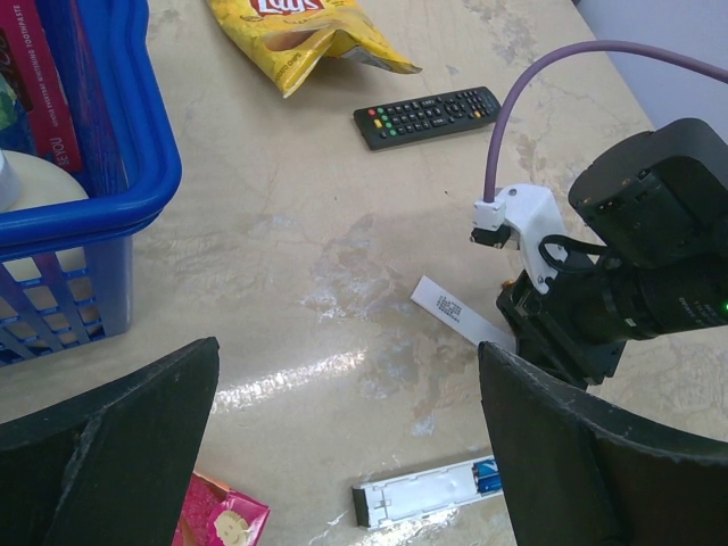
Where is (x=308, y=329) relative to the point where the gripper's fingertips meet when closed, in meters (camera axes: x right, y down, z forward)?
(-0.043, 0.019, 0.214)

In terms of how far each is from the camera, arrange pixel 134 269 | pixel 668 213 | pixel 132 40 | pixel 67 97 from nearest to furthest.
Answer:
pixel 132 40
pixel 668 213
pixel 67 97
pixel 134 269

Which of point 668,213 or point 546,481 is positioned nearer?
point 546,481

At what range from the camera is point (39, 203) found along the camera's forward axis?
204 millimetres

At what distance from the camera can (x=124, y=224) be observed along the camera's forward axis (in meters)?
0.14

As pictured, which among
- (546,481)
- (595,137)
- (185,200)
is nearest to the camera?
(546,481)

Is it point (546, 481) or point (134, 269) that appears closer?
point (546, 481)

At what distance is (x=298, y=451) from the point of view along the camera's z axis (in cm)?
32.3

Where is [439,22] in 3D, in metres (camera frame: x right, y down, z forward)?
(0.093, -0.345, 0.596)

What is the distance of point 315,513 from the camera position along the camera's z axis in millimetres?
310

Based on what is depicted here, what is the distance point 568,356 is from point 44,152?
403 mm

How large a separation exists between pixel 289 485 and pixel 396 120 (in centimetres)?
35.8

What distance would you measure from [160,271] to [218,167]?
110 millimetres

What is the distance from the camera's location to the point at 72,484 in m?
0.07

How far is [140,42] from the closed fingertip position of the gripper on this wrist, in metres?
0.14

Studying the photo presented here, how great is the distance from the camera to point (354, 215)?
1.386 feet

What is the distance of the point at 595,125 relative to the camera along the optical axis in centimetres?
62.4

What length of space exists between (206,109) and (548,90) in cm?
46.6

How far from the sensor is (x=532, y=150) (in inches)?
21.80

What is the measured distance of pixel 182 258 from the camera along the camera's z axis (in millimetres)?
350

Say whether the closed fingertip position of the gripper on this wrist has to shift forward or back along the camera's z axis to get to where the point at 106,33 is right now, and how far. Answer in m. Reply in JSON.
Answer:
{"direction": "forward", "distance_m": 0.022}

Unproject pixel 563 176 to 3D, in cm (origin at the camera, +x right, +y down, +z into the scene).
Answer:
(24.1, -12.5, 55.3)

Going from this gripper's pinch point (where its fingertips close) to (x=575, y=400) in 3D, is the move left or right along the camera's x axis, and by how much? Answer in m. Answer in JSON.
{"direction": "right", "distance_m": 0.051}

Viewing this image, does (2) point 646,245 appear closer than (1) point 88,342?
Yes

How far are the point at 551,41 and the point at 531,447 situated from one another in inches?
29.26

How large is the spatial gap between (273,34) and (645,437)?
1.406ft

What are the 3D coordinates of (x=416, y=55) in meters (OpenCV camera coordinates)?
(0.057, -0.277, 0.552)
